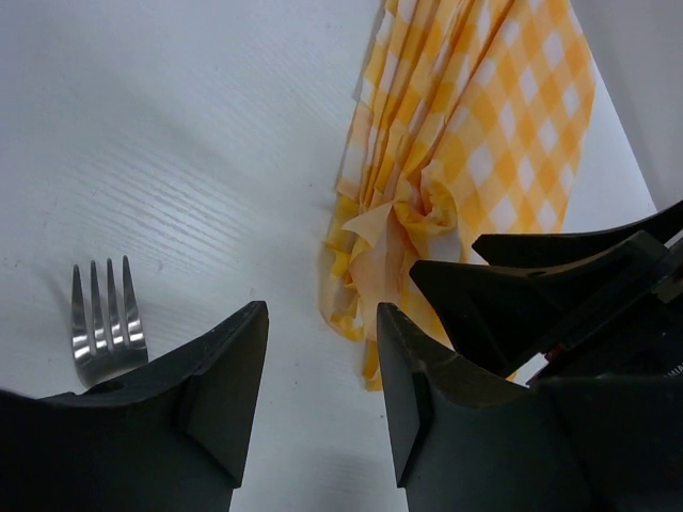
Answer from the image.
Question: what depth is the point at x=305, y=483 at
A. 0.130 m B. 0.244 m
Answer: B

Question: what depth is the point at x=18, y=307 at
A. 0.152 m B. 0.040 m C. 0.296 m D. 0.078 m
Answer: A

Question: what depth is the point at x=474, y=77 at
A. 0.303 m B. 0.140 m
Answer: A

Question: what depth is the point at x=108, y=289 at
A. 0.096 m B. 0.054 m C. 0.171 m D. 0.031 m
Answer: C

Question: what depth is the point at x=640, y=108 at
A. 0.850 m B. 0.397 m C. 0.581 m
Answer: C

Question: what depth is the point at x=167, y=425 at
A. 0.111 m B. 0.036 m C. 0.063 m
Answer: C

